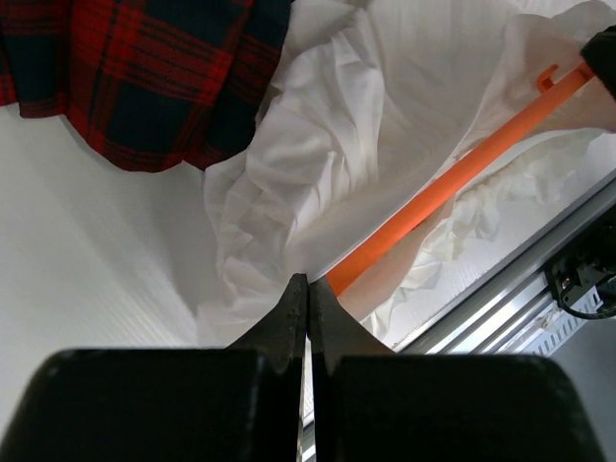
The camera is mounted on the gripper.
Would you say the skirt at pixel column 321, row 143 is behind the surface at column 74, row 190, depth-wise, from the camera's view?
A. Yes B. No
B.
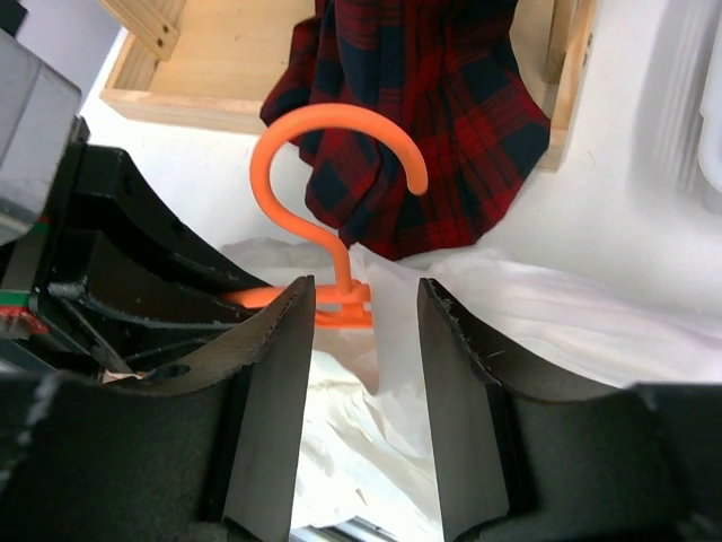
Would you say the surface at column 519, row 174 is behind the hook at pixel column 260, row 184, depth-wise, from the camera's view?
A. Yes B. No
A.
